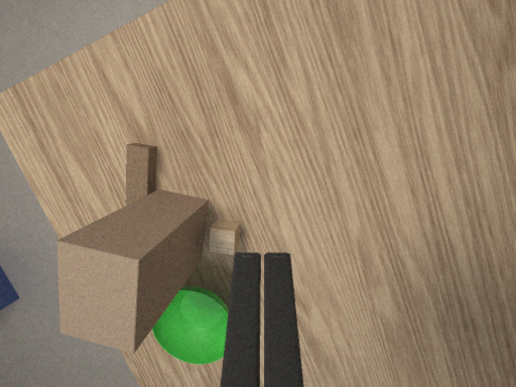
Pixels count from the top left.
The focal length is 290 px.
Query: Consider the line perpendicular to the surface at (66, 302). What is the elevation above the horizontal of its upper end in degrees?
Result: 90
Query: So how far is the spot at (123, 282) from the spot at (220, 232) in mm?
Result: 178
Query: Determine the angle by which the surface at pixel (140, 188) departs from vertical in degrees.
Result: 90
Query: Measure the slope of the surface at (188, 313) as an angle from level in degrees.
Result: 1
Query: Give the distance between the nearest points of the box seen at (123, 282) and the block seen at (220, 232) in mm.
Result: 18
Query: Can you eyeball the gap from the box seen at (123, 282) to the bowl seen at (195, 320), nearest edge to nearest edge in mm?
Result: 27
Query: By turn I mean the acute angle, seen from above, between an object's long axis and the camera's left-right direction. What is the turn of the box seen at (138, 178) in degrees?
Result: 82
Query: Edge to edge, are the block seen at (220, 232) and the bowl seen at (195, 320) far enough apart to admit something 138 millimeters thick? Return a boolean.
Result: False
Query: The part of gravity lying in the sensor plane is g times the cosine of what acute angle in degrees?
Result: 73
